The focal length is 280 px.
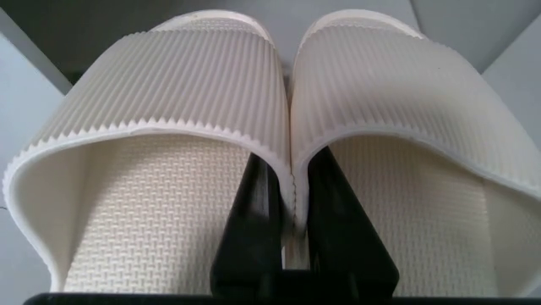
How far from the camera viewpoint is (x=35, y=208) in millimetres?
105

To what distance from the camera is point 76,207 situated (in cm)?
12.4

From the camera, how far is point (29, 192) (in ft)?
0.33

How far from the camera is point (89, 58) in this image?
27.6 cm

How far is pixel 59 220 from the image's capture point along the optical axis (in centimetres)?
11.7

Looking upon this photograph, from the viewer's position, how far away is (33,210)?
0.10 meters
